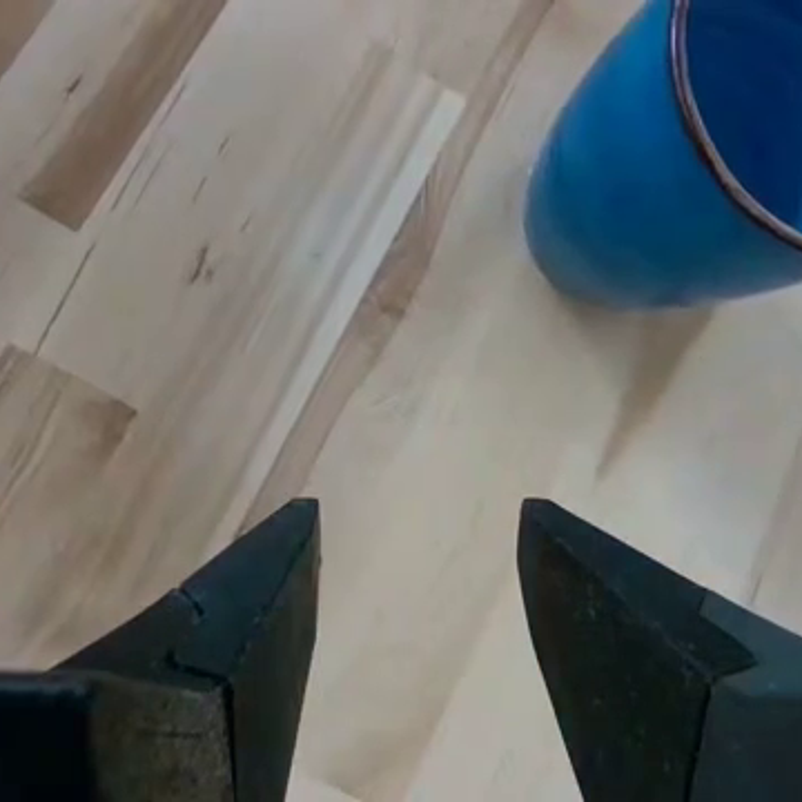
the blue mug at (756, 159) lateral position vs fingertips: right: 4.6 inches
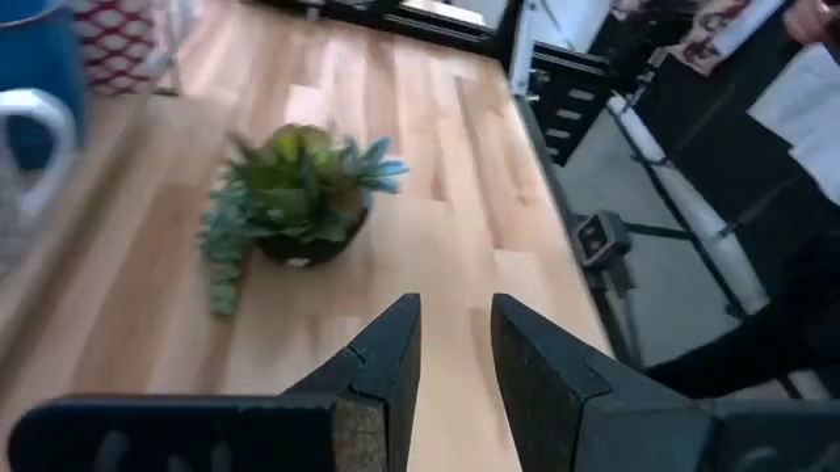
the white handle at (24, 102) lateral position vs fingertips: left: 7.9 inches
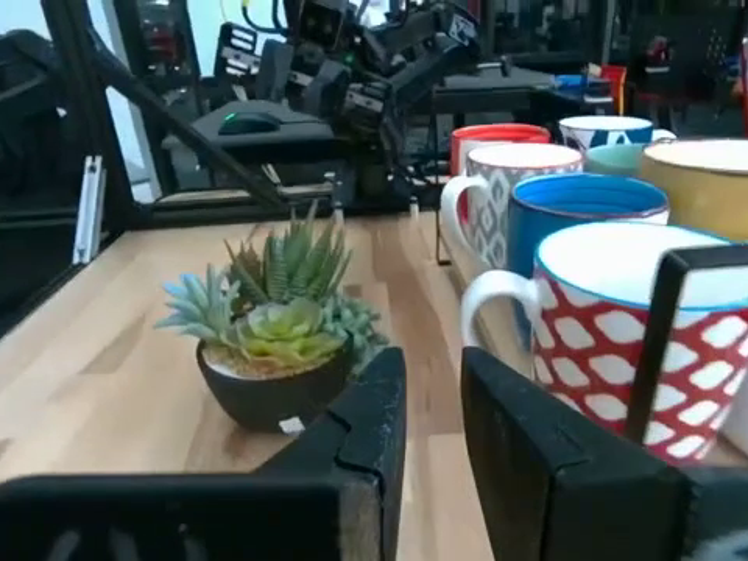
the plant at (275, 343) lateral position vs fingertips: left: 3.1 inches
